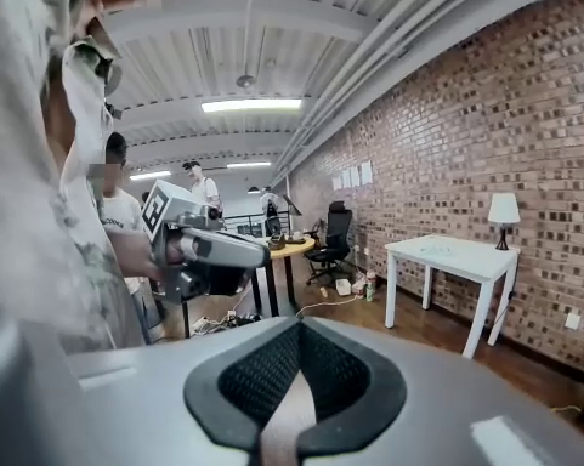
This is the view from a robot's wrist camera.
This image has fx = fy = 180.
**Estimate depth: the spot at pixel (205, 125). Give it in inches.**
Close to 128.5 in.

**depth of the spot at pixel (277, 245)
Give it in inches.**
It's 61.1 in away.

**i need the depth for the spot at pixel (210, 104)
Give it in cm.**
Around 169.2 cm.

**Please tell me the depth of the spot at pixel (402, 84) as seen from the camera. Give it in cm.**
134.6 cm, roughly.

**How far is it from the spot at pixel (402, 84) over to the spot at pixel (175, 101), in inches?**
Somewhere around 120.4 in.

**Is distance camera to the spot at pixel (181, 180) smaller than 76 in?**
No

